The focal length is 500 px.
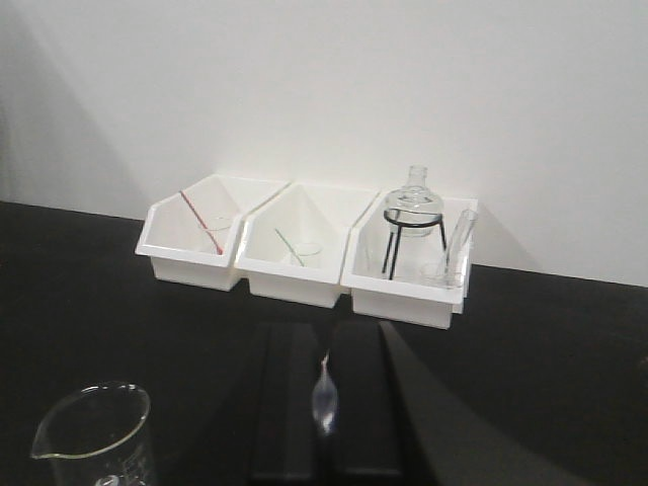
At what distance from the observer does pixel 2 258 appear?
90.7 centimetres

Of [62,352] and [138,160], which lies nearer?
[62,352]

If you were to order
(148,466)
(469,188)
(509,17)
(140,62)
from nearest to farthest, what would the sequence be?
1. (148,466)
2. (509,17)
3. (469,188)
4. (140,62)

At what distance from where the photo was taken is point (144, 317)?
0.698 m

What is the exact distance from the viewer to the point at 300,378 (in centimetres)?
9.2

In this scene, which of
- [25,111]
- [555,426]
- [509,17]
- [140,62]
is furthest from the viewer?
[25,111]

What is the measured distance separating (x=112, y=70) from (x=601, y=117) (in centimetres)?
82.1

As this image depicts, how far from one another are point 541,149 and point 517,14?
19.2 centimetres

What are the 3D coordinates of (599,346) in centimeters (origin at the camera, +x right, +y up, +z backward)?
(34.3, -14.8, -62.7)

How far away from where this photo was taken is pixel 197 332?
2.162ft

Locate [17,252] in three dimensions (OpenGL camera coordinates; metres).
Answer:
(-0.563, -0.046, -0.929)

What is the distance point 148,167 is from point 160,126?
0.306 feet

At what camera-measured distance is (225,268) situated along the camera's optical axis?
2.370ft

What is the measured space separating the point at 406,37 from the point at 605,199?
0.378 metres

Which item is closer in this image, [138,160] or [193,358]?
[193,358]

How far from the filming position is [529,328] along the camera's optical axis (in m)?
0.665

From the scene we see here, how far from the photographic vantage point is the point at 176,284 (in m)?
0.783

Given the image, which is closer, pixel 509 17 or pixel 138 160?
pixel 509 17

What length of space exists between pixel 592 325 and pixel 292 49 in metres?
0.600

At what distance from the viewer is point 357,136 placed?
824mm

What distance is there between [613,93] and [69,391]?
0.781m

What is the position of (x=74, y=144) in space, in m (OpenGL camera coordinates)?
(-0.505, 0.170, -1.022)

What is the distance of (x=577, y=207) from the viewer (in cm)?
75.5
